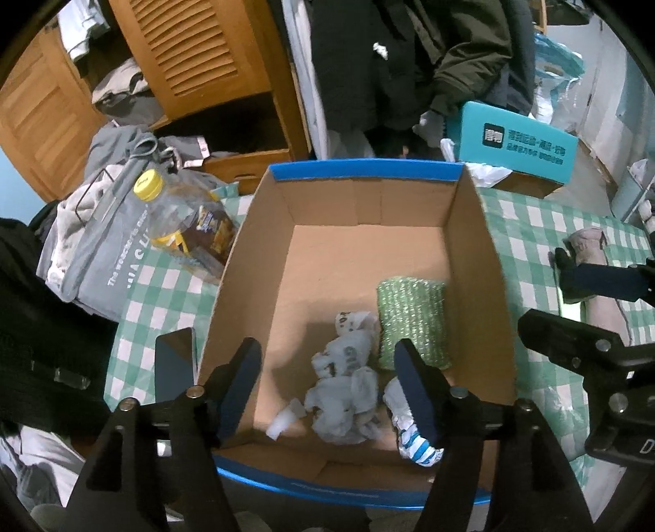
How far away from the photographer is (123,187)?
346 millimetres

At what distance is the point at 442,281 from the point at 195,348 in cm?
33.1

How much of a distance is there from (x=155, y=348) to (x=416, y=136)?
939mm

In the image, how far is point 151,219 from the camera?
211mm

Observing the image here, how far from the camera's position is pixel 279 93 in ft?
1.829

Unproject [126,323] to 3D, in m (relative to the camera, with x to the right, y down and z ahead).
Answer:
(-0.344, 0.093, 0.318)

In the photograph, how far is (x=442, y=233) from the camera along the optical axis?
0.314 metres

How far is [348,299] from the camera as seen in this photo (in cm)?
29.4

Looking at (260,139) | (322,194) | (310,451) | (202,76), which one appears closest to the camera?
(310,451)

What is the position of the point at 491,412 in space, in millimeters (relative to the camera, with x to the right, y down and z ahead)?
(57, 50, 62)

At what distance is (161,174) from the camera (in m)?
0.437

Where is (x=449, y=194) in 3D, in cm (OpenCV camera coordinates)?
(14.3, -8.6, 26.2)

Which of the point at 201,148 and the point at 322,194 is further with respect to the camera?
the point at 201,148

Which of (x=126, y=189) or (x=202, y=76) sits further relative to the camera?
(x=202, y=76)

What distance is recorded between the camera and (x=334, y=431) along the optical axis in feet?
0.622

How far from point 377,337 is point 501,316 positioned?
0.420 feet

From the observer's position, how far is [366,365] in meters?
0.226

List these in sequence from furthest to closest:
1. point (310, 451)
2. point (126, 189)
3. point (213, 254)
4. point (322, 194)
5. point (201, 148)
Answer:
point (201, 148), point (126, 189), point (322, 194), point (213, 254), point (310, 451)

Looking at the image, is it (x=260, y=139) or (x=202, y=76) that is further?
(x=260, y=139)

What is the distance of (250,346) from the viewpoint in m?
0.101

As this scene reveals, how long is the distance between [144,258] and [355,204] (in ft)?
1.271

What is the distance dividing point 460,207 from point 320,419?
0.263 meters

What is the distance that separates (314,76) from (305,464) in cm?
67.8
